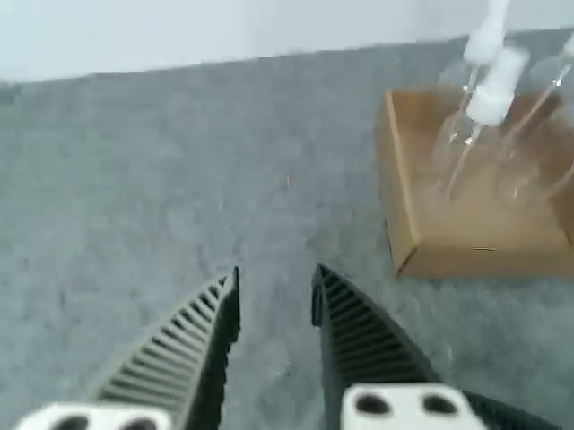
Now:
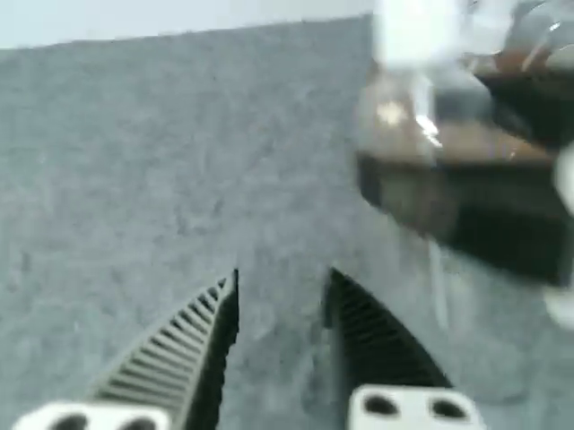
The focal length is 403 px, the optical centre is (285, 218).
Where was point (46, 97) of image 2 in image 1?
[72, 131]
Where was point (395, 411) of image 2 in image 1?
on the gripper
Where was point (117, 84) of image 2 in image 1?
[139, 118]
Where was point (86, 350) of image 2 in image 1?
hidden
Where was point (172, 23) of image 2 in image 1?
[189, 52]
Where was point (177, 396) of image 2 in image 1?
on the gripper
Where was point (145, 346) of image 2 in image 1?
on the gripper
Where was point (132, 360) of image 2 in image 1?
on the gripper
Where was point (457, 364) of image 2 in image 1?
hidden
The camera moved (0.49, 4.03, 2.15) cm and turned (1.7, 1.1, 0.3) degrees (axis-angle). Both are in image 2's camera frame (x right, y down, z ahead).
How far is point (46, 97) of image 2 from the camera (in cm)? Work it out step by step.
Match in image 1: (72, 131)
Lens distortion: small
Corrected for the turn = (72, 131) rotated by (-1.7, -1.1, -0.3) degrees = (63, 144)
Shift in y = 144 - 97 = 47 px
Pixels from centre = 144 - 218 = -74 px
Depth = (focal length * move down - pixels from centre * move ahead) / shift = (403 * 4.03 - (-74) * 2.15) / 47 = (1624.09 - (-159.1)) / 47 = 1783.19 / 47 = 37.9 cm
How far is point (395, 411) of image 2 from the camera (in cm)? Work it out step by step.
Match in image 1: it moves with the camera, so can't triangulate
Estimated depth: about 7.2 cm
